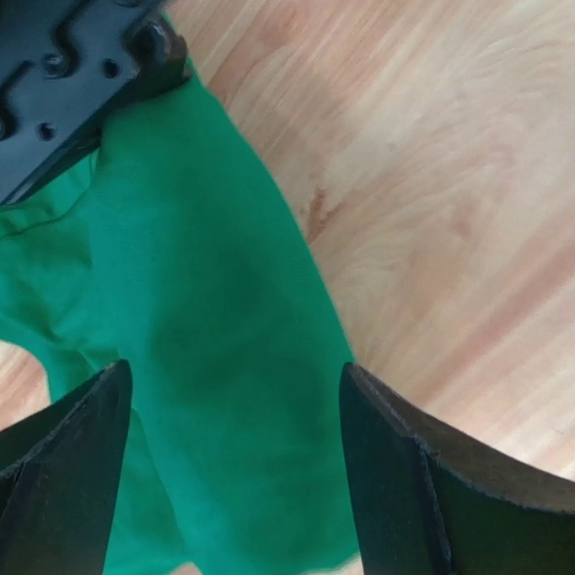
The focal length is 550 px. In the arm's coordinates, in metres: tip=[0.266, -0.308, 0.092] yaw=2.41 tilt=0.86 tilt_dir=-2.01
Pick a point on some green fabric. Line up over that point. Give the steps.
Green fabric: at (52, 275)
Where the gripper would land: (258, 366)
Gap right in the image ~ -0.107 m
Gap up in the image ~ 0.028 m
Image right, in the arm's axes = (cos(yaw), sin(yaw)) = (cos(2.41), sin(2.41)) = (-0.744, 0.668)
Image up, in the arm's axes = (-sin(yaw), cos(yaw)) = (-0.668, -0.744)
Move = gap right * image right + gap up * image up = -0.107 * (-0.744, 0.668) + 0.028 * (-0.668, -0.744) = (0.061, -0.092) m
New position = tip + move = (0.266, -0.308) + (0.061, -0.092) = (0.327, -0.400) m
Length of the move = sqrt(0.061**2 + (-0.092)**2) = 0.110 m
Lined up already (within 0.02 m)? 0.110 >= 0.02, so no
